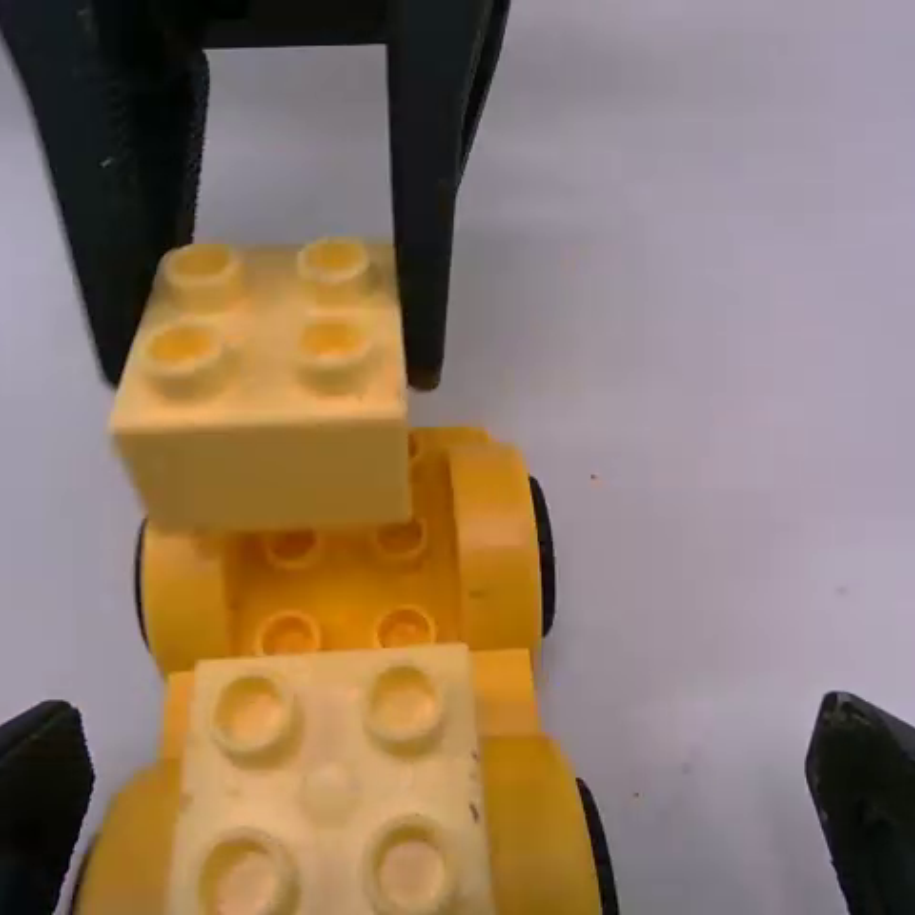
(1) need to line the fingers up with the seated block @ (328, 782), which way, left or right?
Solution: left
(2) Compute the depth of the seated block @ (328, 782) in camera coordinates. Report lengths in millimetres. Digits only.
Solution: 75
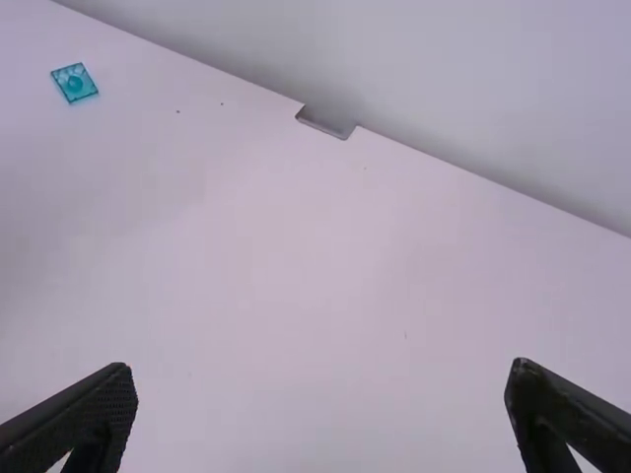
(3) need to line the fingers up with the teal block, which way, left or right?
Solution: left
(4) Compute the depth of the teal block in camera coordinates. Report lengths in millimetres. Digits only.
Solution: 404
